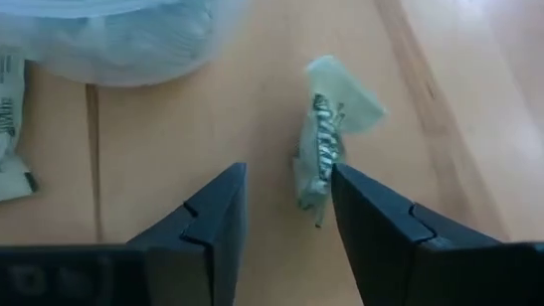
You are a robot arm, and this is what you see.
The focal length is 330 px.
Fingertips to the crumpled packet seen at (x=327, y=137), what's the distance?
1.8 cm
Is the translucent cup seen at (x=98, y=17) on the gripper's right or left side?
left
